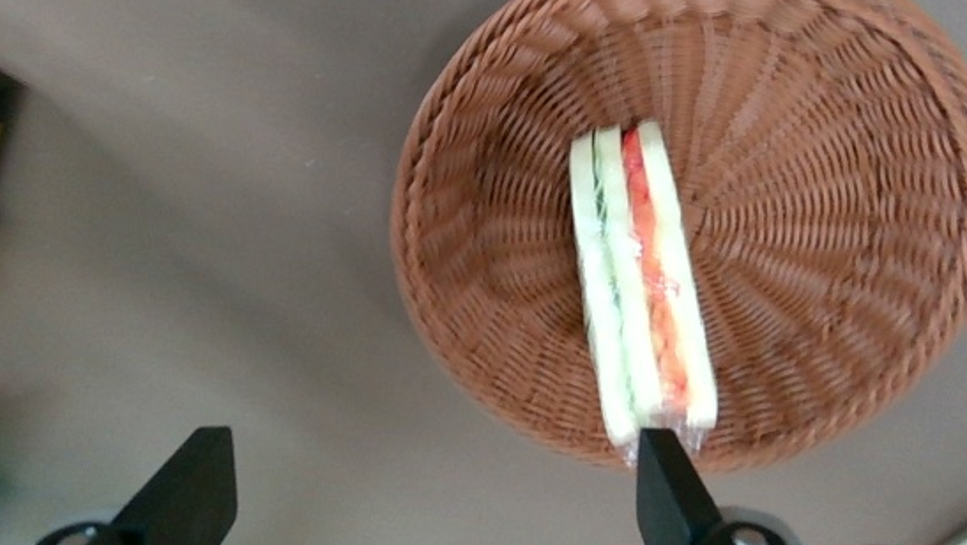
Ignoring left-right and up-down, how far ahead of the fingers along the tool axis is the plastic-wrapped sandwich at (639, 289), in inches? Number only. 6.1
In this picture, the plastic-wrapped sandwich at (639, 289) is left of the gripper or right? right
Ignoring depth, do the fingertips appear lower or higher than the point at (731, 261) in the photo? lower
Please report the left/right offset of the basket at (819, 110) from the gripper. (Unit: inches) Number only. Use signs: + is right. 7.1
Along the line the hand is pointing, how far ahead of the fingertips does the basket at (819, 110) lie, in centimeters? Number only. 20.1
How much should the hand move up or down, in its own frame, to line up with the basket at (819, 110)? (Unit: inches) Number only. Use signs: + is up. 3.0
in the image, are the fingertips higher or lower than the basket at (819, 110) lower
